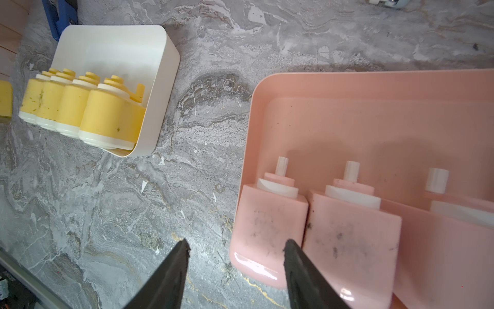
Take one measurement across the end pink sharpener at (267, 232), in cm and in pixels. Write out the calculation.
Real size: about 11.0 cm
Opposite edges: (257, 280), (284, 157)
Size in pixels = sqrt((284 - 257)^2 + (280 - 157)^2) = 126 px
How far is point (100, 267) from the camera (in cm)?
28.3
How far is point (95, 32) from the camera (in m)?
0.319
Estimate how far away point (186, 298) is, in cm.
22.8
